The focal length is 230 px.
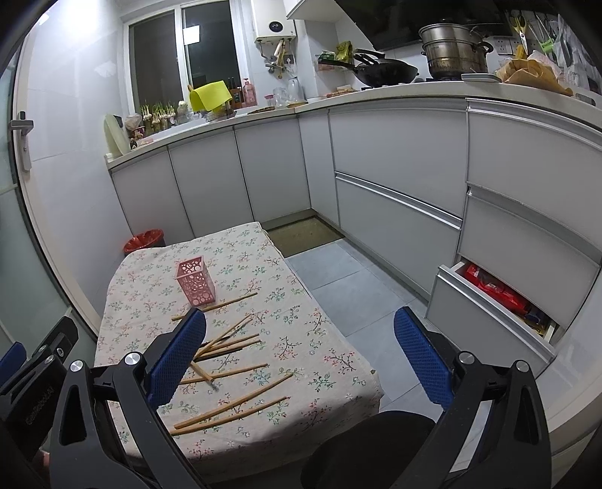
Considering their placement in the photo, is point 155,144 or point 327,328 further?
point 155,144

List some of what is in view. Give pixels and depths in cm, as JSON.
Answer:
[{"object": "holder", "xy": [196, 280], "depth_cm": 50.8}, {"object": "wok", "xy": [384, 72], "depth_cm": 77.2}]

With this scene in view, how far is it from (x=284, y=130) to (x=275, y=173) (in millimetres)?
272

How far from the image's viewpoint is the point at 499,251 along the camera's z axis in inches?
16.64

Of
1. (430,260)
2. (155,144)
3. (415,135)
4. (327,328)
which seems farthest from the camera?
(155,144)

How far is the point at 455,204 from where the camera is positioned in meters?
0.53

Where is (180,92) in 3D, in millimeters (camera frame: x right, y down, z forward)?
(-987, -1254, 1394)

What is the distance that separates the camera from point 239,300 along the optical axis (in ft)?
1.77

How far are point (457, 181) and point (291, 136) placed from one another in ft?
3.50

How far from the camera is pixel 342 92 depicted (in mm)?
1167

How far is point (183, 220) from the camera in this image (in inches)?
50.11

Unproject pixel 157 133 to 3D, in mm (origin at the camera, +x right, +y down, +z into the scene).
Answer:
(-1118, -873, 1388)

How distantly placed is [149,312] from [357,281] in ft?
2.68

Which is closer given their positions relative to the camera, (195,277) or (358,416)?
(358,416)

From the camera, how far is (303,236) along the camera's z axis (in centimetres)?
142.1

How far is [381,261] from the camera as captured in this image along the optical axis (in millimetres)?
1016

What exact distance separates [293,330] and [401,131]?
0.64 metres

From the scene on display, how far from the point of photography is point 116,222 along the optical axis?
969 millimetres
